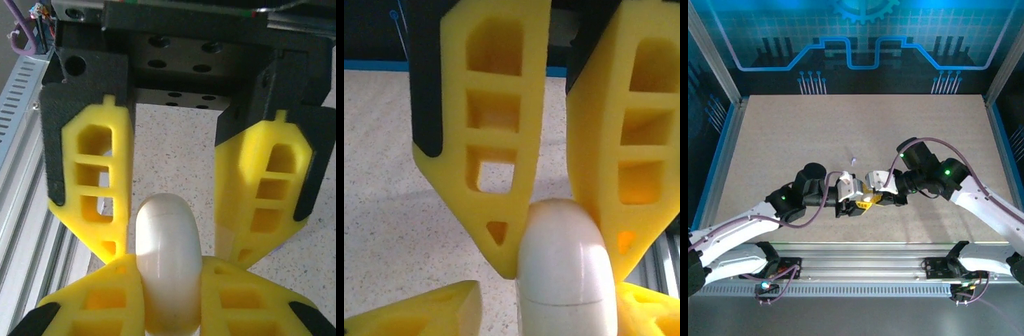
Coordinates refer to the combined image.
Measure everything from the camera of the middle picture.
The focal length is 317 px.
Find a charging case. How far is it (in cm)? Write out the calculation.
Location: (567, 288)
Edge pixels: (517, 288), (614, 288)
Apparent size = 614 - 517 = 97 px
Real size ≈ 2.0 cm
Distance = focal length * real size / apparent size = 317 * 2.0 / 97 = 6.5 cm
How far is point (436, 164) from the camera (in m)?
0.063
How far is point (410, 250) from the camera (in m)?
0.352
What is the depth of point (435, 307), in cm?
7.1
